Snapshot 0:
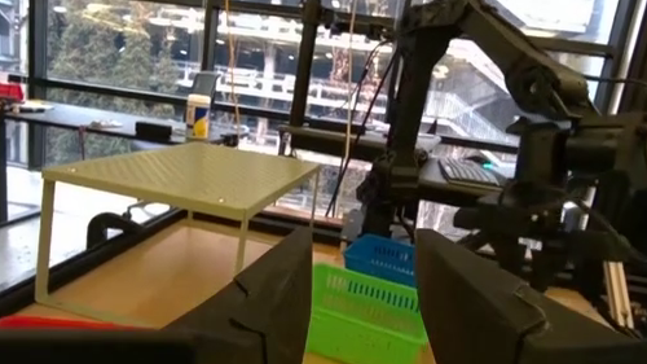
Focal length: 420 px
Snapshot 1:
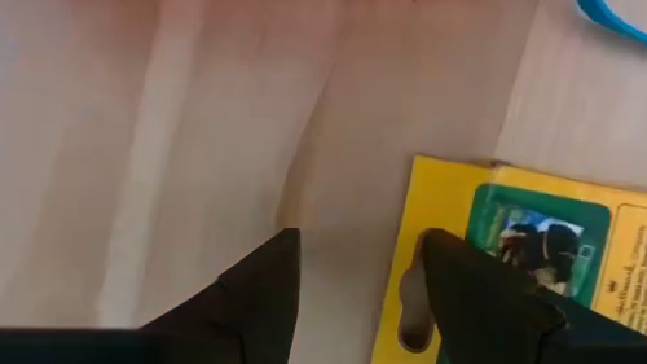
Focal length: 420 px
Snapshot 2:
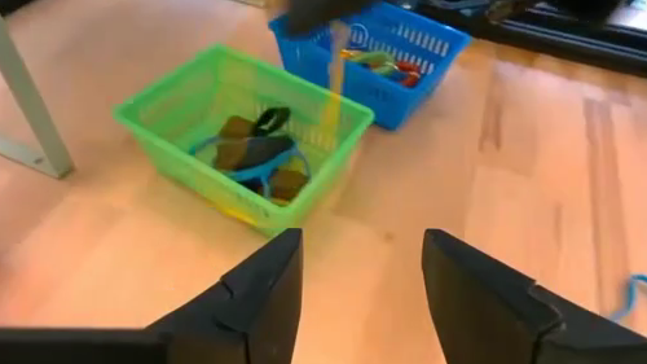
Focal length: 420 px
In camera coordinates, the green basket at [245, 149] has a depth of 0.31 meters.
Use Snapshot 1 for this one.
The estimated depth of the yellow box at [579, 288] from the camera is 0.10 meters.
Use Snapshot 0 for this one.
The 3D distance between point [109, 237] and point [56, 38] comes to 3.46 meters.
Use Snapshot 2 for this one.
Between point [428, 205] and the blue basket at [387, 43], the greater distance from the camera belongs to the blue basket at [387, 43].
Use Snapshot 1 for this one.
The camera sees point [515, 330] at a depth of 0.07 meters.
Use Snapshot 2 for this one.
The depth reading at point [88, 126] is 0.36 meters.
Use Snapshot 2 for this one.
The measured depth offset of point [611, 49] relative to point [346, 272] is 0.18 meters.
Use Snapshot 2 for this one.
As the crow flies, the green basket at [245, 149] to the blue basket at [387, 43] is 0.20 meters.
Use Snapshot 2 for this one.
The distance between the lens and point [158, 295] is 0.26 meters.
